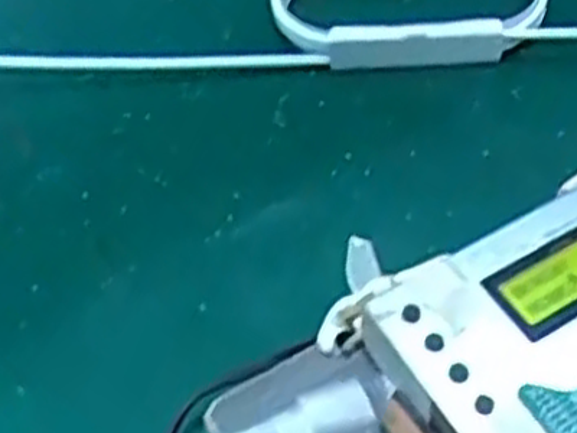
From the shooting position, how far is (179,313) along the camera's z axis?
390mm

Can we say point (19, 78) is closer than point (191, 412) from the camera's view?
No

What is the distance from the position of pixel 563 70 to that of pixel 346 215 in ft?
0.43

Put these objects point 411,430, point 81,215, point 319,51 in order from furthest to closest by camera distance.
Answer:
point 319,51 → point 81,215 → point 411,430

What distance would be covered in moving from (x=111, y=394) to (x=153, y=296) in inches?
1.70

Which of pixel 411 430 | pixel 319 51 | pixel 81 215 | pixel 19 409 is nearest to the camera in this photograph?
pixel 411 430

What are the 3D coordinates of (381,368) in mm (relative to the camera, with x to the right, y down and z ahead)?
(32, 51, 340)

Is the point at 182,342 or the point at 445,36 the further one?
the point at 445,36

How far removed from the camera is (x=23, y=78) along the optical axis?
48.0 centimetres

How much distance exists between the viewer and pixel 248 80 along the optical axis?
47.1 centimetres

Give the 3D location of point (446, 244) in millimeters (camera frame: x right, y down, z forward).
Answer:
(64, 11, 402)

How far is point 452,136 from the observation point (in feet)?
1.44

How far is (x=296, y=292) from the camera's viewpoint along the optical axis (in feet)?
1.27

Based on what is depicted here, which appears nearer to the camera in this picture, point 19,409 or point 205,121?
point 19,409

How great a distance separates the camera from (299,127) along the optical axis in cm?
44.6

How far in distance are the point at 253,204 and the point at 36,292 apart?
0.298 ft

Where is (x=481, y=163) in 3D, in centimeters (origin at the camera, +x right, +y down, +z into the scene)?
(8.3, -2.3, 42.9)

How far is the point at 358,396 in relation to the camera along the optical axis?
0.27 meters

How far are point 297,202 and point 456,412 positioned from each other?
0.14m

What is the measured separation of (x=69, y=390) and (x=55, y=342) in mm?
21

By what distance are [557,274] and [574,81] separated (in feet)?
0.50

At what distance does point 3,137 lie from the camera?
0.46 metres

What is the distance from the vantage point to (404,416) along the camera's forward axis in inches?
12.75
